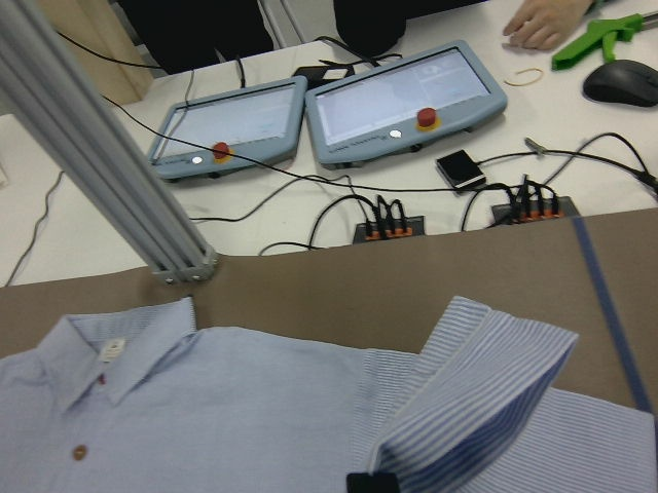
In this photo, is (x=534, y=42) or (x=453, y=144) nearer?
(x=453, y=144)

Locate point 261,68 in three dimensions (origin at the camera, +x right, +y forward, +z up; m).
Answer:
(-0.150, 1.040, 0.387)

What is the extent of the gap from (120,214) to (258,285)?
0.493 feet

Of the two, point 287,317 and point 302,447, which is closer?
point 302,447

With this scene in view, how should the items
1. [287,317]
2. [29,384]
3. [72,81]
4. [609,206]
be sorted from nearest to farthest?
[72,81] < [287,317] < [29,384] < [609,206]

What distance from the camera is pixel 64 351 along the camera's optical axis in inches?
19.90

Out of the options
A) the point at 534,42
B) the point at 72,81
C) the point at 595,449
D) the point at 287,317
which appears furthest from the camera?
the point at 534,42

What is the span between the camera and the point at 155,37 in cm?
139.1

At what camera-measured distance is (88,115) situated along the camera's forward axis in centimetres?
37.0

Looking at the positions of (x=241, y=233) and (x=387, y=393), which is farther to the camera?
(x=241, y=233)

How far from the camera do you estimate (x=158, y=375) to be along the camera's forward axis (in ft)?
1.50

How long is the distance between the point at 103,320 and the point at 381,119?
1.611 feet

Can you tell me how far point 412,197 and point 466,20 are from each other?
492 millimetres

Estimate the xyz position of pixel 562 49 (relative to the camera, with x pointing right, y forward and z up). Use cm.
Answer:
(37.6, 76.7, 31.6)

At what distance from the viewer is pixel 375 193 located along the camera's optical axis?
0.69 meters

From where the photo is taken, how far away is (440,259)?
458 millimetres

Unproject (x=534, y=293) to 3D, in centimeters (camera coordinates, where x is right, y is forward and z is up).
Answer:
(17.6, 41.1, -4.2)

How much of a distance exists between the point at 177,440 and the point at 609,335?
0.36 m

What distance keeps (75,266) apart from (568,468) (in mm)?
743

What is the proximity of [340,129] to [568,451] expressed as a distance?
566mm

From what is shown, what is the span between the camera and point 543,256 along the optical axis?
1.414ft

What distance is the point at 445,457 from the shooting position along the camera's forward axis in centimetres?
16.4

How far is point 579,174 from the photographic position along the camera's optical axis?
0.62m
